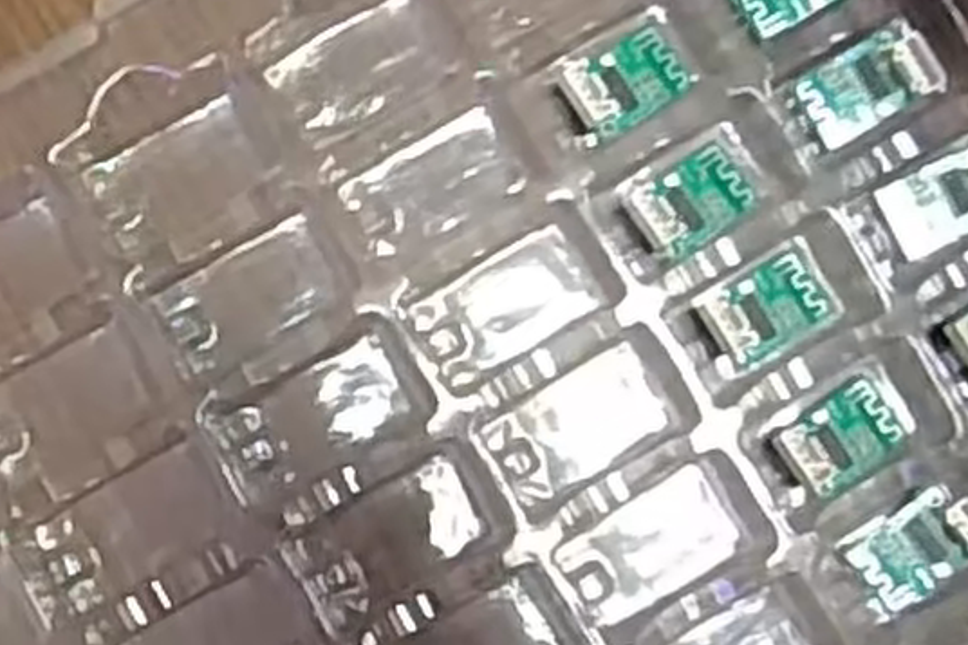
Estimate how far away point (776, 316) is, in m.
0.290
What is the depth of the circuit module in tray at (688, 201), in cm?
29.4
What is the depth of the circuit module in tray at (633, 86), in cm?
29.4
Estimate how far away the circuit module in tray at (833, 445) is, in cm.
29.1
